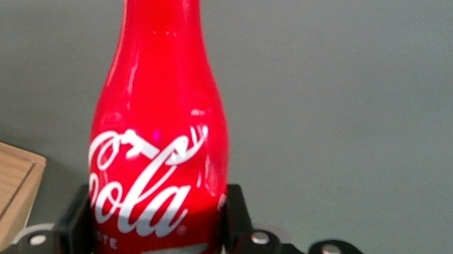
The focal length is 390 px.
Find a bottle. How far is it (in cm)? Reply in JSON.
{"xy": [159, 128], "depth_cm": 12.0}
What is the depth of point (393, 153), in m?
0.590
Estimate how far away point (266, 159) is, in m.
0.593
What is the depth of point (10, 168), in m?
0.545
